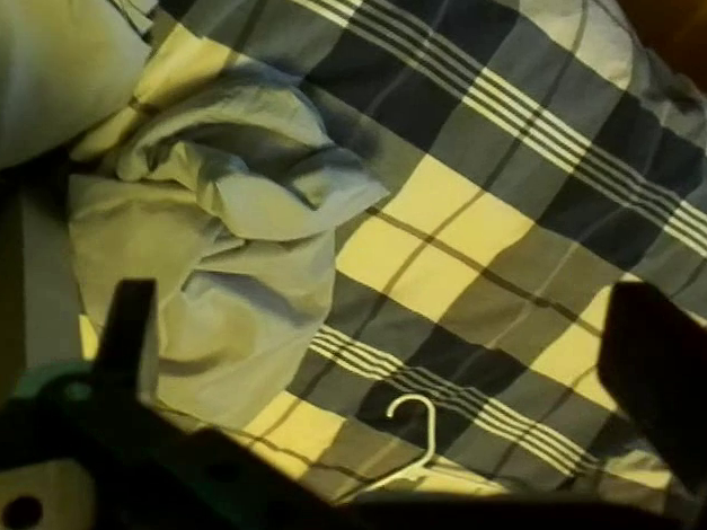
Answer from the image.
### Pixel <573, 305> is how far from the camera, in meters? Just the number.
1.003

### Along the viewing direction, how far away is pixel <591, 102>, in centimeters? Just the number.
86.7

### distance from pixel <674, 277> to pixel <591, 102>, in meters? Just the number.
0.253

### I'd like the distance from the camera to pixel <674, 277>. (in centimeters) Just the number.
100.1

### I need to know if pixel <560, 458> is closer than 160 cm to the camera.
yes

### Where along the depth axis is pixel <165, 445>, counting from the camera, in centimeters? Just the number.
9.4

